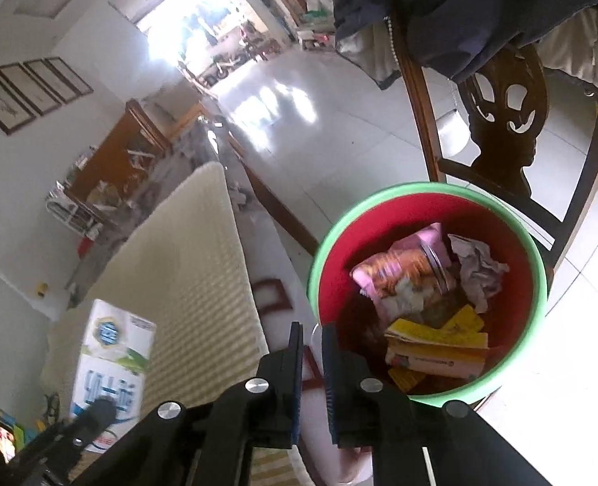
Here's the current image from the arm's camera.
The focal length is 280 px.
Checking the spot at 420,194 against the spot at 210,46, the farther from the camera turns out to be the spot at 210,46.
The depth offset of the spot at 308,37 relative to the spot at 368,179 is 161 cm.
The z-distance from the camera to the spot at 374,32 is 41 cm.
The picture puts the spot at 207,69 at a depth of 424 cm.
